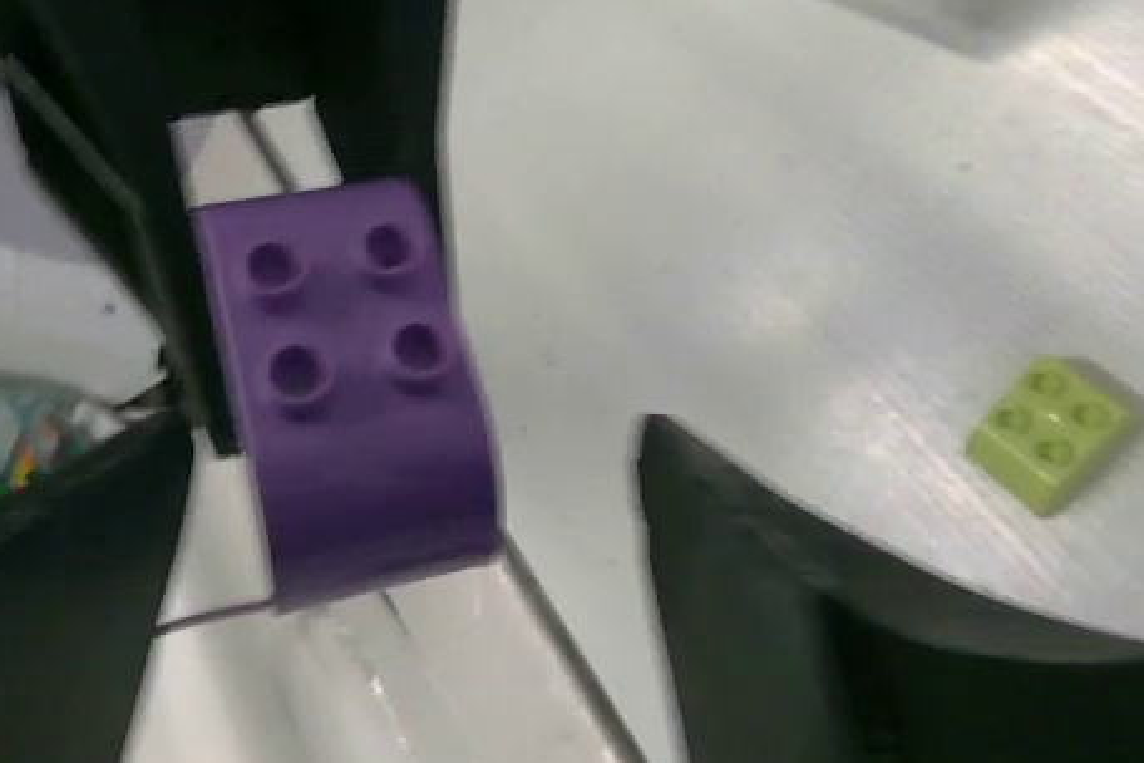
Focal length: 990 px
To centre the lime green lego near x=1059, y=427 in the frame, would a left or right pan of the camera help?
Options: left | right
right
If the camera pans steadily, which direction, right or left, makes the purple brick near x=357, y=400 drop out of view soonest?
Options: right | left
right
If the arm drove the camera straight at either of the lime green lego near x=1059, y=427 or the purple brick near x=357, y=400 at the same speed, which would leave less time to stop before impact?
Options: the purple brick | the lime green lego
the purple brick
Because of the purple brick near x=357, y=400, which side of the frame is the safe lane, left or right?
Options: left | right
right
